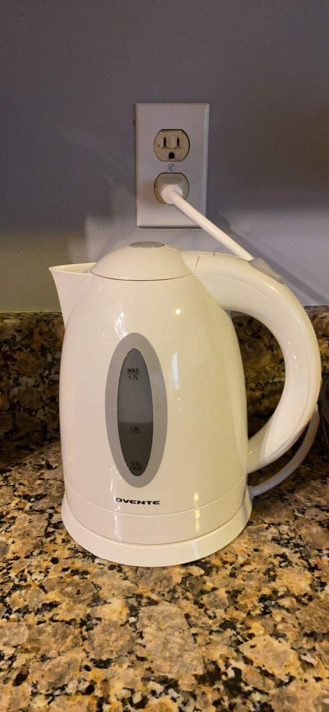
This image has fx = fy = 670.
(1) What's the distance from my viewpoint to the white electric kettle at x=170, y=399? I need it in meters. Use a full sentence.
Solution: From the lens, the white electric kettle at x=170, y=399 is about 0.488 meters away.
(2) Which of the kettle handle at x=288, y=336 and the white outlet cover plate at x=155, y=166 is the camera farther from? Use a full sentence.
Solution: Between the kettle handle at x=288, y=336 and the white outlet cover plate at x=155, y=166, the object deeper in the scene is the white outlet cover plate.
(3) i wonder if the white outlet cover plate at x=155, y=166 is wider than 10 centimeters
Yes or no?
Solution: No.
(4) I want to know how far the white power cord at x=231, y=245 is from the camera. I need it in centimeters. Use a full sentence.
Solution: In this image, the depth of the white power cord at x=231, y=245 is roughly 58.5 centimeters.
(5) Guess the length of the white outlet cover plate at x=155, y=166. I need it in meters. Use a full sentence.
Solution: The longest visible dimension of the white outlet cover plate at x=155, y=166 is 0.117 meters.
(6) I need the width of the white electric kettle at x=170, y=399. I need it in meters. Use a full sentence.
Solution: The white electric kettle at x=170, y=399 measures 0.187 meters across.
